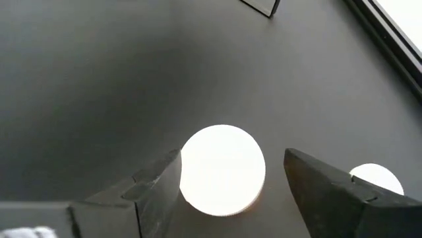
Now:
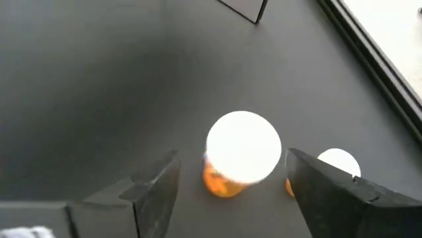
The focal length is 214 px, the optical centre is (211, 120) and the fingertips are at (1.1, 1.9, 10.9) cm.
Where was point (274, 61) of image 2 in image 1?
[290, 59]
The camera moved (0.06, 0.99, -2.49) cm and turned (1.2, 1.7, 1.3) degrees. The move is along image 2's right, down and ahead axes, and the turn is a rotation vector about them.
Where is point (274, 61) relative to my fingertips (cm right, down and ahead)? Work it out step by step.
In image 1: (290, 59)
Lens distortion: small
With the camera's turn undone = (290, 59) rotated by (-1.2, -1.7, -1.3) degrees = (281, 63)
Disparity in x = 281 - 274 = 7 px, too small to triangulate
Depth by eye ≈ 25.6 cm
Right of the camera = (x - centre x) · depth / focal length = (274 - 211) · 25.6 / 214 = 7.5 cm
Down from the camera = (y - centre y) · depth / focal length = (61 - 120) · 25.6 / 214 = -7.1 cm
From the fingertips = (right, down, depth) - fingertips = (7.5, -7.1, 25.6) - (1.1, 1.9, 10.9) = (6.4, -9.0, 14.7) cm
Between the fingers? no
